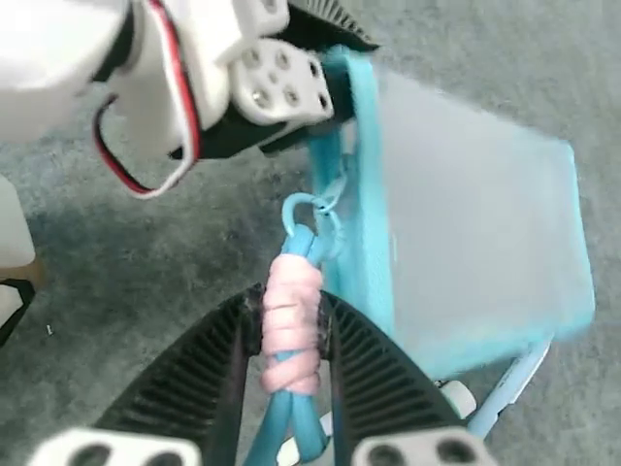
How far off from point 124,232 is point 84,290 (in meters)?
0.035

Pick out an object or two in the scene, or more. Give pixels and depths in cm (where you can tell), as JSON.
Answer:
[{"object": "pouch", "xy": [475, 244]}, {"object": "light blue pen", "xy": [509, 383], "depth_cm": 26.1}]

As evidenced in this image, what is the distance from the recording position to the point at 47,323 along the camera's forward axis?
21.6cm

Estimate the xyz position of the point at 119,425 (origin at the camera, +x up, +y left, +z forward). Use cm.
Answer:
(-3.3, 3.5, 7.6)

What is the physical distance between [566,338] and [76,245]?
297mm

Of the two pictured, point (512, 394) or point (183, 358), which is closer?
point (183, 358)

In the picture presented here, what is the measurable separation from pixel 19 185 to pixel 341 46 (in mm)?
180

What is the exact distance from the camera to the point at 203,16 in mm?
95

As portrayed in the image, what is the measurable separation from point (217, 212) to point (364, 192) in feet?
0.388

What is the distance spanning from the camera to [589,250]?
30.4 centimetres

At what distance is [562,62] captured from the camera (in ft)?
1.116

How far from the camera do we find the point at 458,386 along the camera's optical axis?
24.4cm

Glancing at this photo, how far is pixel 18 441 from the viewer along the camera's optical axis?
0.663 feet

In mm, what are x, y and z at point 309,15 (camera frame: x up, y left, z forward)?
(73, 4, 147)

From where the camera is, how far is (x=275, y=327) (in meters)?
0.118

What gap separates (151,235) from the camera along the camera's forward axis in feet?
0.778

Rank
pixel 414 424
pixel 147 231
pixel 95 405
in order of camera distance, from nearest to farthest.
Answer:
pixel 414 424 < pixel 95 405 < pixel 147 231

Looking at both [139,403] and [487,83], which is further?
[487,83]
